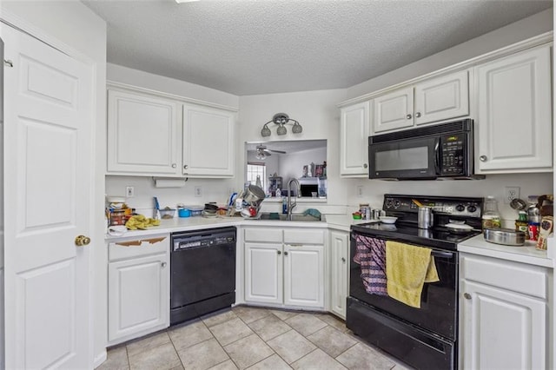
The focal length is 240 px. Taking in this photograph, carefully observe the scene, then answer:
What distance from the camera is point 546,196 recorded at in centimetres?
149

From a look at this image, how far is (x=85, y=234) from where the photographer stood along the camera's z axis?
1.55 metres

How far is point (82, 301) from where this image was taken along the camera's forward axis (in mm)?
1540

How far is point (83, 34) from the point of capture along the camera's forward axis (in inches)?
62.4

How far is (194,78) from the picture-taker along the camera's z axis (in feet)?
8.76

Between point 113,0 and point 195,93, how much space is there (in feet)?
4.26

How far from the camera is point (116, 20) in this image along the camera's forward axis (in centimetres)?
172

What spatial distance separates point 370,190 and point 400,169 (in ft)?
2.06

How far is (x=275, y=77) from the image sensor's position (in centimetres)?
261

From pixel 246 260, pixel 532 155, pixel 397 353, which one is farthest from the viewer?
pixel 246 260

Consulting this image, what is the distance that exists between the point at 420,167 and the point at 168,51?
2306 millimetres

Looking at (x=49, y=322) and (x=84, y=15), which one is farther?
(x=84, y=15)

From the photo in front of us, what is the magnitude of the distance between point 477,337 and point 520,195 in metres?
1.02

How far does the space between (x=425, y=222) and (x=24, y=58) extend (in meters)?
2.71

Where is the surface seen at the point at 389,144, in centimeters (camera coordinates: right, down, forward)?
(95, -35, 209)

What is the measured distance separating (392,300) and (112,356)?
2044 mm

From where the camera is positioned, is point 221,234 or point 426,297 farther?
point 221,234

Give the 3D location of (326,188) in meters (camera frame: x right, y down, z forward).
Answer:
(0.57, 0.04, 2.91)

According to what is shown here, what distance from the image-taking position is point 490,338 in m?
1.34

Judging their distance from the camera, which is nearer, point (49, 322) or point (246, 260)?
point (49, 322)

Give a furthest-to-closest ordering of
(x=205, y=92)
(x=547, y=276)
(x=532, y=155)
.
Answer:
(x=205, y=92) > (x=532, y=155) > (x=547, y=276)

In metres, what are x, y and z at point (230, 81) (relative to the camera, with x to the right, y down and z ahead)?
(-0.52, -1.15, 2.71)

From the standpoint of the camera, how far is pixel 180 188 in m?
2.73
